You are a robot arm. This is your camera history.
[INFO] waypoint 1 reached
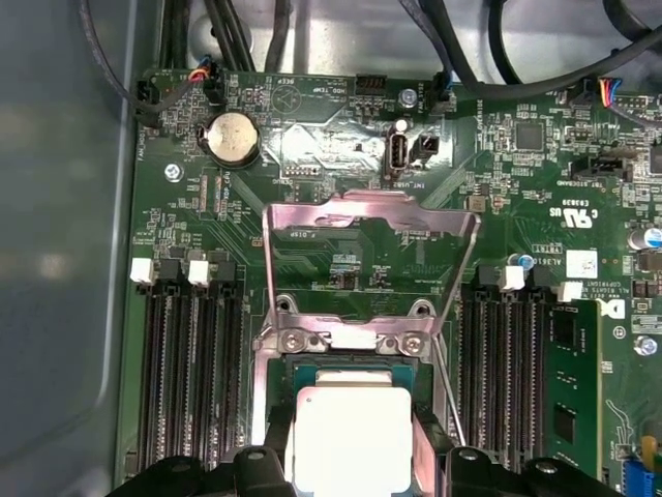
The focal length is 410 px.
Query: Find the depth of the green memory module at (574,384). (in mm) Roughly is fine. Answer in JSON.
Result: {"result_mm": 143}
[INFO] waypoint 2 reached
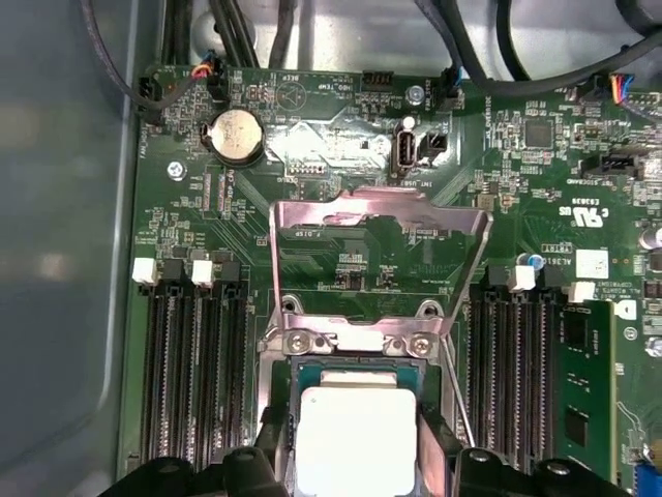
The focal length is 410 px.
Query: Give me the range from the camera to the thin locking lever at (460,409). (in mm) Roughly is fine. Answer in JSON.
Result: {"result_mm": 158}
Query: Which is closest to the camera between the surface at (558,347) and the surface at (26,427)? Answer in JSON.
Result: {"result": "surface at (26,427)"}
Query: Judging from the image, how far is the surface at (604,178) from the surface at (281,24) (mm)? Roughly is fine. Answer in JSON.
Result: {"result_mm": 154}
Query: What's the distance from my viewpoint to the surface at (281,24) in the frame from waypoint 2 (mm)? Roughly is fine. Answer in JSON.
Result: {"result_mm": 184}
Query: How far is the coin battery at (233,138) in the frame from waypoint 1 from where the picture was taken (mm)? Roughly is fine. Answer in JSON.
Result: {"result_mm": 162}
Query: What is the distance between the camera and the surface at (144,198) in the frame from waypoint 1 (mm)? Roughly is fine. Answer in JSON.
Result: {"result_mm": 165}
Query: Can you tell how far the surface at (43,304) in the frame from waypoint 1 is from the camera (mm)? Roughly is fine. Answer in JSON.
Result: {"result_mm": 118}
